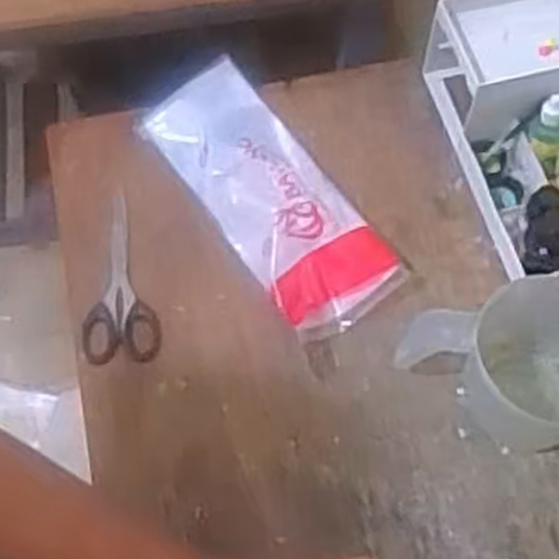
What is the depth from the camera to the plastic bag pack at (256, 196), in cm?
79.5
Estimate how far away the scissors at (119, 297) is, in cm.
77.8
